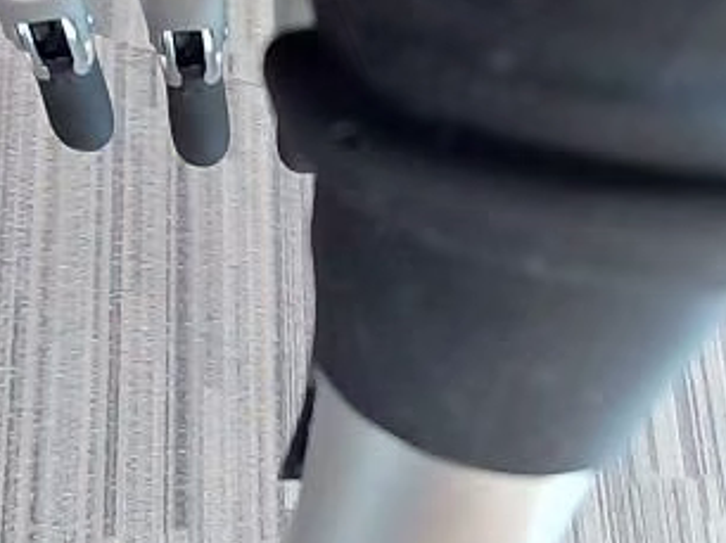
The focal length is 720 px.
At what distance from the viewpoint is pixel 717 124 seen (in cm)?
6.3

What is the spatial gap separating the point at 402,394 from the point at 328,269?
0.054 feet

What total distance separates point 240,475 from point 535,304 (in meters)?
0.68

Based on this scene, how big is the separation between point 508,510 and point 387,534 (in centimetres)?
1.9

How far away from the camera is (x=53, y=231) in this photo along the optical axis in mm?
613

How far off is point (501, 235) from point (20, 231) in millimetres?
617

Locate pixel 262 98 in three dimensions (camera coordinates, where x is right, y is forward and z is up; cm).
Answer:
(-11.5, 81.2, 19.7)

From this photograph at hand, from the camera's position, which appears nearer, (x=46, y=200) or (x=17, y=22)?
(x=17, y=22)

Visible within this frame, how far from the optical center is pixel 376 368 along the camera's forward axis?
0.07 m

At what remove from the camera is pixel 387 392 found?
7.0 centimetres

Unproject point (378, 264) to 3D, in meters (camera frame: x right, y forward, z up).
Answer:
(0.001, 0.059, 0.001)

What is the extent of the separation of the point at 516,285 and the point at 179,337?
0.65m

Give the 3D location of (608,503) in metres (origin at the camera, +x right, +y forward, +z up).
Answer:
(0.364, 1.123, -0.349)

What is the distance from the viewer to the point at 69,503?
22.78 inches

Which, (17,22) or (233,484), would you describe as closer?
(17,22)

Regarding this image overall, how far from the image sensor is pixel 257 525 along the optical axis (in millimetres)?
699

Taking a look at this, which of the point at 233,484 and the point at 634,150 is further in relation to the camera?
the point at 233,484

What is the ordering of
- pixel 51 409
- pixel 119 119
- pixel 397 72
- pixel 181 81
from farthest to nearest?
pixel 119 119, pixel 51 409, pixel 181 81, pixel 397 72

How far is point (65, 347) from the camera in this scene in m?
0.60

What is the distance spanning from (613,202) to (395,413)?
1.12 inches

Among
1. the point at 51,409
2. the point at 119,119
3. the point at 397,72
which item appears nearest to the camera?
the point at 397,72

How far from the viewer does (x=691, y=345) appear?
7.7cm

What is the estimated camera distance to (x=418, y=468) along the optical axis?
0.08 metres
